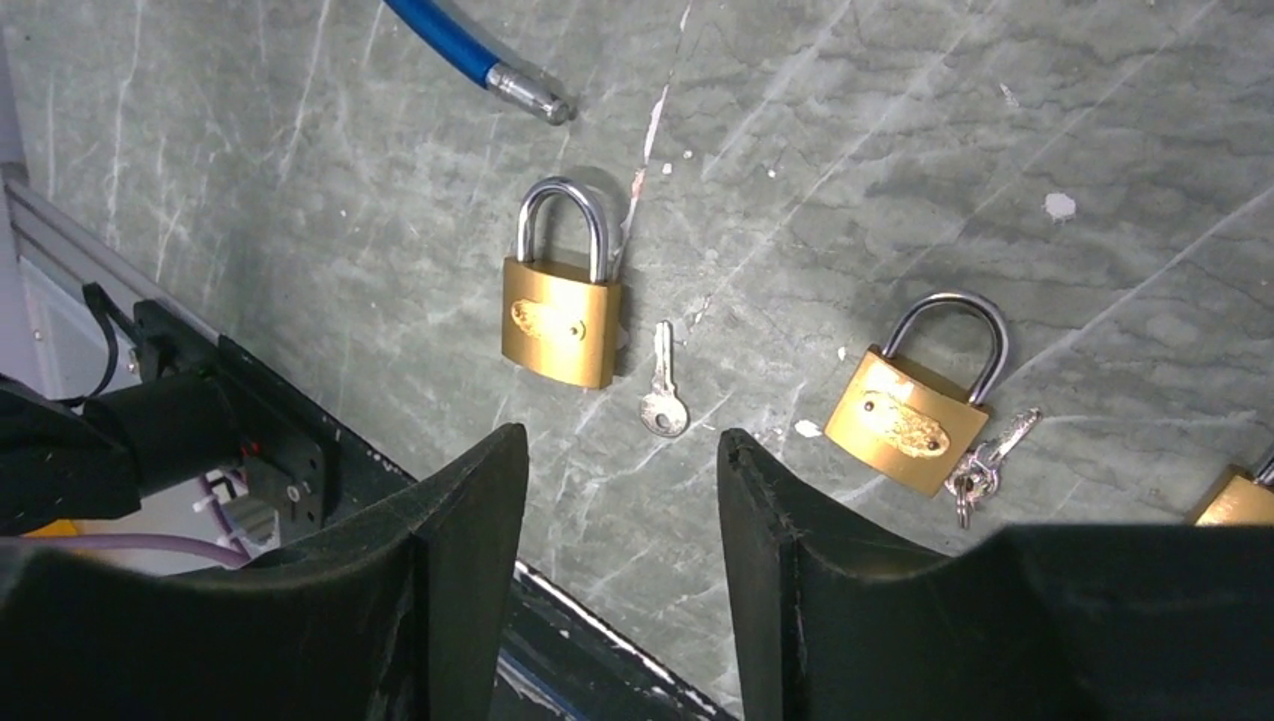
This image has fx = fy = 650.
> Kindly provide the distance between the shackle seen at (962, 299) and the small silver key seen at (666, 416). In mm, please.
roughly 110mm
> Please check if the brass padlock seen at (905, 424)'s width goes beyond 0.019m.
yep
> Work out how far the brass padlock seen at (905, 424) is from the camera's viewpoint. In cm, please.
About 18.4cm from the camera.
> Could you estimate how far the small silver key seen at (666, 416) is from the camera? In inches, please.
9.5in or so.
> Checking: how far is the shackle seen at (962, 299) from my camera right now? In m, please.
0.172m from the camera.
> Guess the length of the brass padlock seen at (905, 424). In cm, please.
That's around 5.7cm.
